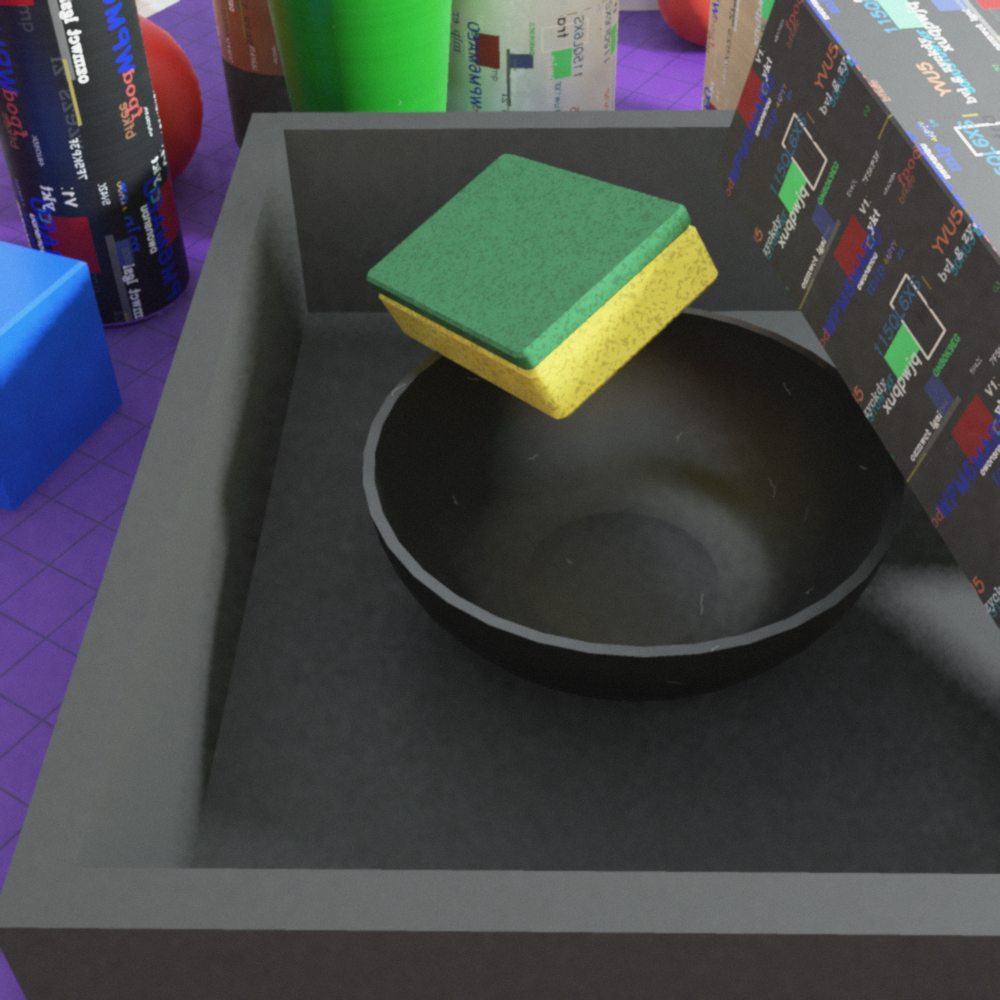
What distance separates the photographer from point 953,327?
0.314m

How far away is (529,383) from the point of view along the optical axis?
1.117 ft

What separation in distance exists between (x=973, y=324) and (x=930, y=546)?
4.43 inches

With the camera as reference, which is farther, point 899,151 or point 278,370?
point 278,370

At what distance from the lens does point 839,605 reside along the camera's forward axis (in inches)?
12.70

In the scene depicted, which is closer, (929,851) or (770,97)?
(929,851)

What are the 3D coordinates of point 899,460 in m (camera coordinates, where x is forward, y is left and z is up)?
(0.342, -0.099, 0.010)

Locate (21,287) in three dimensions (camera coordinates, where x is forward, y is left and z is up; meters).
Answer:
(0.414, 0.144, 0.064)

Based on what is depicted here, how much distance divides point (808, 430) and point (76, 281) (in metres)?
0.226

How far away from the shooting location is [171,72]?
1.728ft

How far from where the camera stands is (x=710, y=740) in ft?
1.160

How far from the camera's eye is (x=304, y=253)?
481 mm

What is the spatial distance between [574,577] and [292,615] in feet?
0.264

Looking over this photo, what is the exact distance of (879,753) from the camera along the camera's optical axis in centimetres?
35.0

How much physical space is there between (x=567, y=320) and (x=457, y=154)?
0.143 meters

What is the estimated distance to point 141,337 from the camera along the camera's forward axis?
1.619 ft

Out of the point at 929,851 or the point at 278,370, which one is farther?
the point at 278,370
